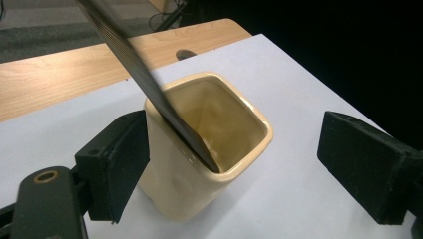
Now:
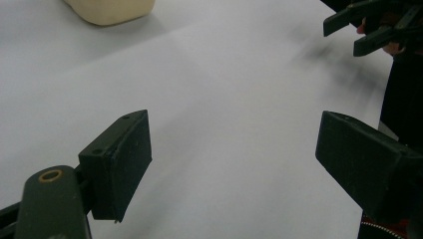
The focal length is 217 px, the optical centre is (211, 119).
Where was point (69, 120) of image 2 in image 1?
out of view
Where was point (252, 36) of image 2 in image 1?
[308, 183]
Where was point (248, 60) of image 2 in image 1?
[310, 222]
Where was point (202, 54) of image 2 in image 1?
[268, 227]
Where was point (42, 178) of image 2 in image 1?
on the gripper
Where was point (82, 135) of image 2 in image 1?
out of view
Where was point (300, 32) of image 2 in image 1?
hidden
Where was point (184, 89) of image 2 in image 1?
out of view
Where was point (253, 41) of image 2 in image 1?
[311, 191]
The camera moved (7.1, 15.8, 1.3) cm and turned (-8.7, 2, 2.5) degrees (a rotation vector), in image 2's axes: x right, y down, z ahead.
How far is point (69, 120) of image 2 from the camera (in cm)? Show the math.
Match in image 1: out of view, so can't triangulate
Depth ≈ 15.9 cm
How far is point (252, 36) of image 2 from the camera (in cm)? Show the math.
Match in image 1: (308, 183)
Lens distortion: small
With the camera's turn undone = (308, 183) rotated by (8.7, -2, -2.5) degrees = (298, 144)
Parallax in y = 144 - 36 = 108 px
Pixels from centre = 144 - 119 = 25 px
Depth = (focal length × move down - pixels from centre × move ahead) / parallax = (217 × 15.8 - 25 × 1.3) / 108 = (3428.6 - 32.5) / 108 = 3396.1 / 108 = 31.4 cm
